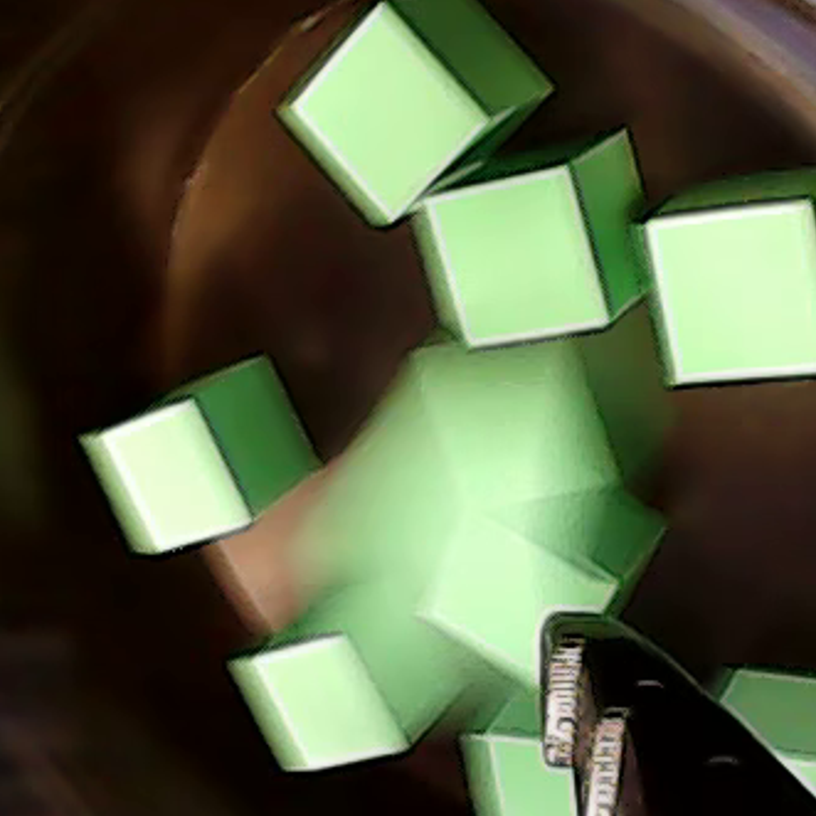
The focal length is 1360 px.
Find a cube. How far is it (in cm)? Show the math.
Pixel: (425, 85)
Opposite edges: (353, 30), (463, 156)
Size in the image = sqrt((463 - 353)^2 + (156 - 30)^2) = 167 px
Physical size: about 2.2 cm
Distance from the camera = focal length * physical size / size in the image = 1360 * 2.2 / 167 = 17.9 cm
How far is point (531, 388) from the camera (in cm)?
21.1
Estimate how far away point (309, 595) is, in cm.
24.6
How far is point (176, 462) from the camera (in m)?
0.216
